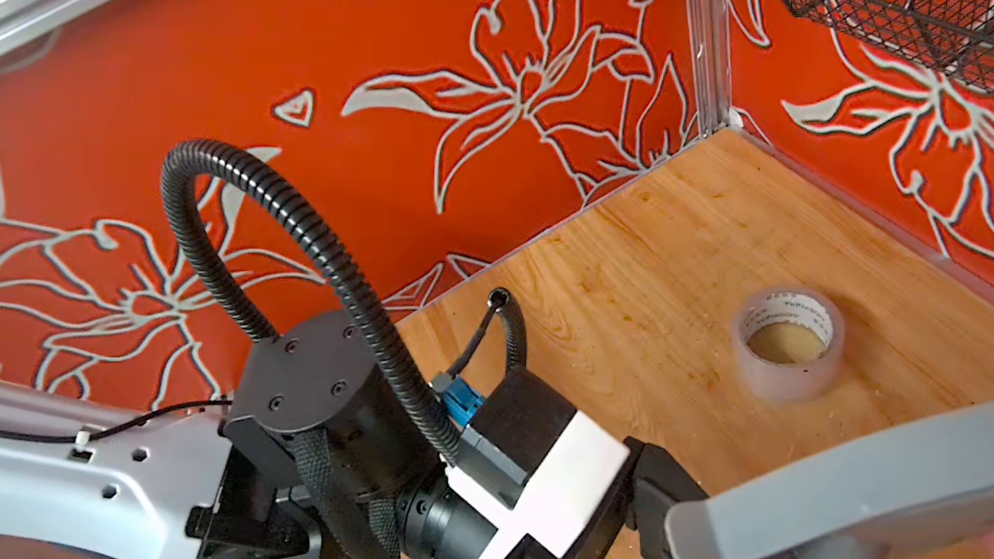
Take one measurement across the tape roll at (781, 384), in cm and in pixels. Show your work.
Real size ~ 10.3 cm
Edge pixels: (788, 287), (788, 402)
Size in pixels = 402 - 287 = 115 px
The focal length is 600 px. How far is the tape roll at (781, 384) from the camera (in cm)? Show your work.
Depth = focal length * real size / size in pixels = 600 * 10.3 / 115 = 53.7 cm
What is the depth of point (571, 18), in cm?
68.7
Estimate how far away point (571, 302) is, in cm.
68.9
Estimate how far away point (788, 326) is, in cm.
57.6
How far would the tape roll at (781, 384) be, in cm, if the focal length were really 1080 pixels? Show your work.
Depth = focal length * real size / size in pixels = 1080 * 10.3 / 115 = 96.7 cm
